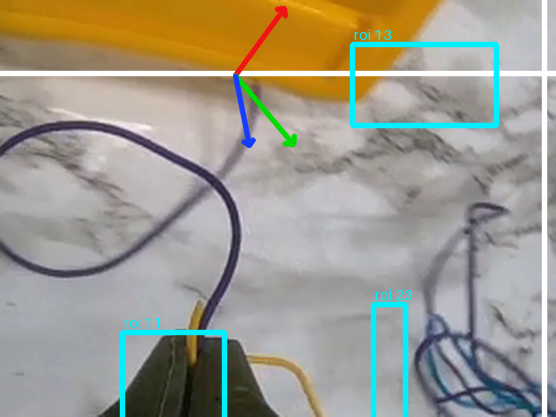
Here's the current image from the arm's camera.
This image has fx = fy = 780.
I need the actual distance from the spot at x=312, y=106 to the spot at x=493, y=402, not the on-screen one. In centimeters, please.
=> 13.7cm
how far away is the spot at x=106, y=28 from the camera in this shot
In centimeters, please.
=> 18.1cm
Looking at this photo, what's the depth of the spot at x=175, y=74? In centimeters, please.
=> 22.8cm
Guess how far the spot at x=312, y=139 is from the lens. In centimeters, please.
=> 25.3cm
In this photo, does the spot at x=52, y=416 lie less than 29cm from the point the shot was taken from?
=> yes
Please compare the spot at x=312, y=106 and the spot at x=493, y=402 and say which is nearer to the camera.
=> the spot at x=312, y=106
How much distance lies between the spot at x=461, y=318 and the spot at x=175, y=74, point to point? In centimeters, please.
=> 14.0cm
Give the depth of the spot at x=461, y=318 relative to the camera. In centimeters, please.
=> 28.9cm
